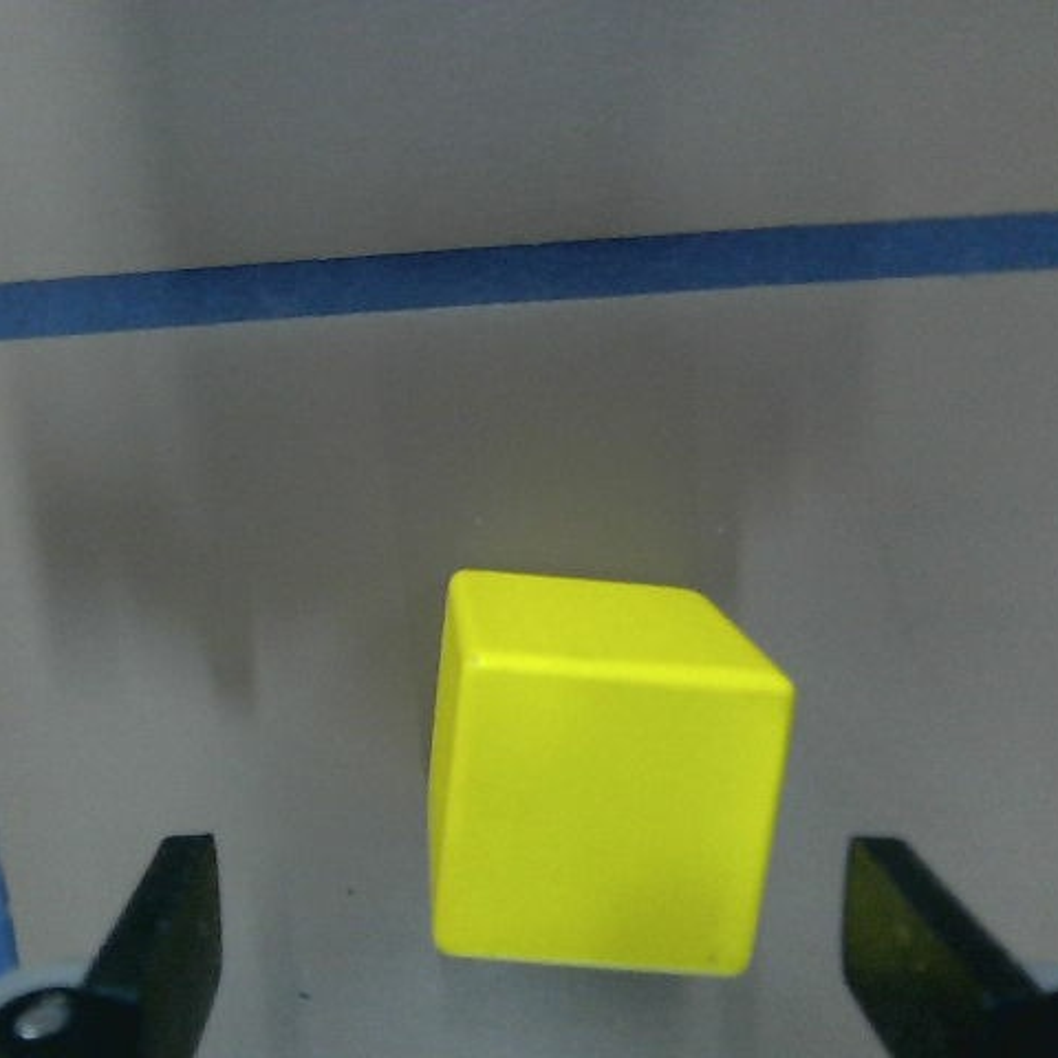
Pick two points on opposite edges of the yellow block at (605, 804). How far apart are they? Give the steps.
True size: about 6.6 cm
Edge pixels: (591, 966), (626, 582)
Apparent size = sqrt((626 - 591)^2 + (966 - 582)^2) = 386 px
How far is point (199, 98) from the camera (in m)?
0.179
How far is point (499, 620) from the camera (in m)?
0.165
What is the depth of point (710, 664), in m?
0.154
